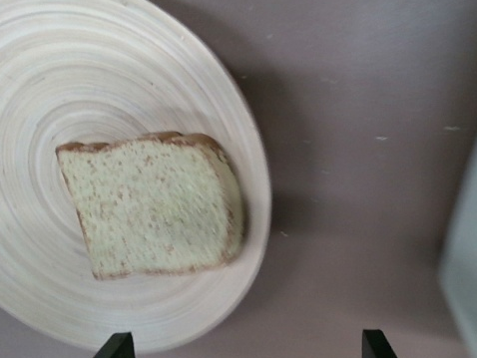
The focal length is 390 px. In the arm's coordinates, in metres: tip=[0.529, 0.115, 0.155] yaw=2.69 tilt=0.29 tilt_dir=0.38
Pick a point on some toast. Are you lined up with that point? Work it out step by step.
Toast: pixel (152, 206)
Where the gripper would land: (297, 207)
Gap right in the picture ≈ -0.107 m
Gap up in the picture ≈ 0.008 m
Picture right, in the arm's axes = (cos(yaw), sin(yaw)) = (cos(2.69), sin(2.69)) = (-0.900, 0.436)
Picture up, in the arm's axes = (-sin(yaw), cos(yaw)) = (-0.436, -0.900)
Move = gap right × picture right + gap up × picture up = -0.107 × (-0.900, 0.436) + 0.008 × (-0.436, -0.900) = (0.093, -0.054) m
Target = tip + move = (0.529, 0.115) + (0.093, -0.054) = (0.622, 0.061) m
Distance to move = √(0.093² + (-0.054)²) = 0.108 m
Lined up (within 0.02 m)? 0.108 ≥ 0.02, so no
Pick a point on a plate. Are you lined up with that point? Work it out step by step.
Plate: pixel (23, 76)
Where the gripper would land: (297, 207)
Gap right in the picture ≈ -0.208 m
Gap up in the picture ≈ 0.105 m
Picture right, in the arm's axes = (cos(yaw), sin(yaw)) = (cos(2.69), sin(2.69)) = (-0.900, 0.436)
Picture up, in the arm's axes = (-sin(yaw), cos(yaw)) = (-0.436, -0.900)
Move = gap right × picture right + gap up × picture up = -0.208 × (-0.900, 0.436) + 0.105 × (-0.436, -0.900) = (0.141, -0.185) m
Target = tip + move = (0.529, 0.115) + (0.141, -0.185) = (0.670, -0.070) m
Distance to move = √(0.141² + (-0.185)²) = 0.233 m
Lined up (within 0.02 m)? 0.233 ≥ 0.02, so no
